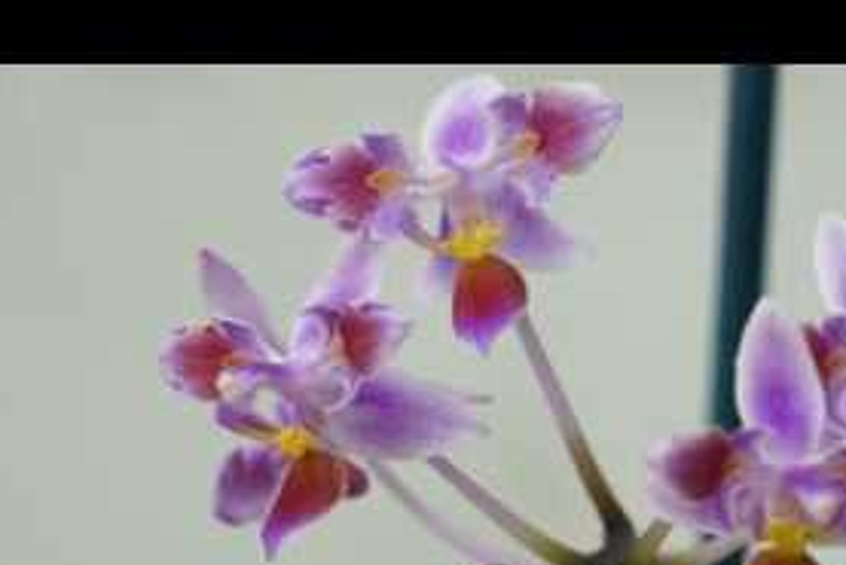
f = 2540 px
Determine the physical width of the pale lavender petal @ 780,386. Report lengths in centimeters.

0.7 cm

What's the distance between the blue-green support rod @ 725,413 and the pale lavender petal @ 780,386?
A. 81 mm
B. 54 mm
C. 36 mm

B

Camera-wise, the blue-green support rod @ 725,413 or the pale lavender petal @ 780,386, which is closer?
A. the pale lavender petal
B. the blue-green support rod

A

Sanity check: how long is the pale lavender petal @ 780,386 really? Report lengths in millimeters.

13 mm

